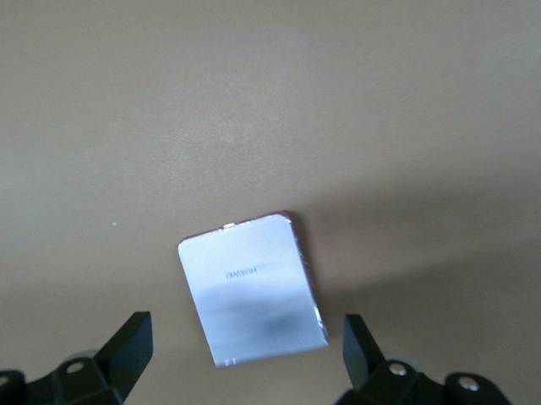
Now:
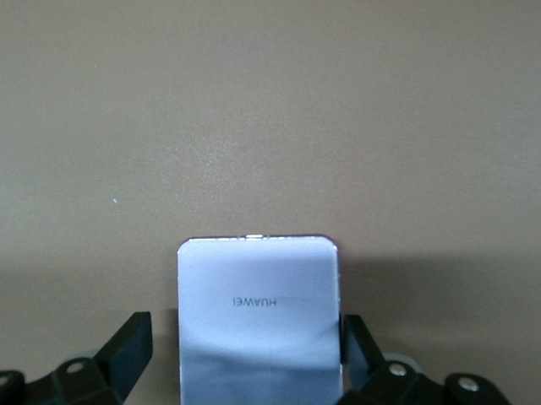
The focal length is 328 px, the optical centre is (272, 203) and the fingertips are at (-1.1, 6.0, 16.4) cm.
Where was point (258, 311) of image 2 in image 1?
[245, 278]
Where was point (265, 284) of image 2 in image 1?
[244, 258]
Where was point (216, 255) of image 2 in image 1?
[205, 246]
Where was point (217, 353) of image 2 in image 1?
[227, 320]
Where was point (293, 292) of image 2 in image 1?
[266, 259]
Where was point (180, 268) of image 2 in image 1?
[183, 263]
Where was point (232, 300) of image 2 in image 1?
[225, 275]
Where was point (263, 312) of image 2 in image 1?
[249, 279]
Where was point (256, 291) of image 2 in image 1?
[240, 264]
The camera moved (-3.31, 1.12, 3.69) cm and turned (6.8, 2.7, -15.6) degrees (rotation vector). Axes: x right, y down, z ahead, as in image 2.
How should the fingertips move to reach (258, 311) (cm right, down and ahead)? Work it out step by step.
In image 1: (245, 278)
Lens distortion: small
Corrected for the turn = (245, 278) rotated by (-6.8, -2.7, 15.6) degrees = (203, 308)
Shift in x = 203 − 258 = -55 px
Pixels from centre = 203 − 272 = -69 px
Depth = (focal length × move right − pixels from centre × move ahead) / shift = (328 × (-3.31) − (-69) × 3.69) / (-55) = (-1085.68 − (-254.61)) / (-55) = -831.07 / (-55) = 15.1 cm
Right of the camera = (x − centre x) × depth / focal length = (258 − 272) × 15.1 / 328 = -0.6 cm
Down from the camera = (y − centre y) × depth / focal length = (311 − 203) × 15.1 / 328 = 5.0 cm
From the fingertips = (right, down, depth) − fingertips = (-0.6, 5.0, 15.1) − (-1.1, 6.0, 16.4) = (0.5, -1.0, -1.3) cm
Between the fingers? maybe
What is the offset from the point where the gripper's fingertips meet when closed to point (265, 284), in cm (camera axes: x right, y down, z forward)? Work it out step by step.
In image 1: (244, 258)
Lens distortion: small
Corrected for the turn = (244, 258) rotated by (-6.8, -2.7, 15.6) degrees = (208, 287)
Shift in x = 208 − 265 = -57 px
Pixels from centre = 208 − 272 = -64 px
Depth = (focal length × move right − pixels from centre × move ahead) / shift = (328 × (-3.31) − (-64) × 3.69) / (-57) = (-1085.68 − (-236.16)) / (-57) = -849.52 / (-57) = 14.9 cm
Right of the camera = (x − centre x) × depth / focal length = (265 − 272) × 14.9 / 328 = -0.3 cm
Down from the camera = (y − centre y) × depth / focal length = (284 − 203) × 14.9 / 328 = 3.7 cm
From the fingertips = (right, down, depth) − fingertips = (-0.3, 3.7, 14.9) − (-1.1, 6.0, 16.4) = (0.8, -2.3, -1.5) cm
Between the fingers? no
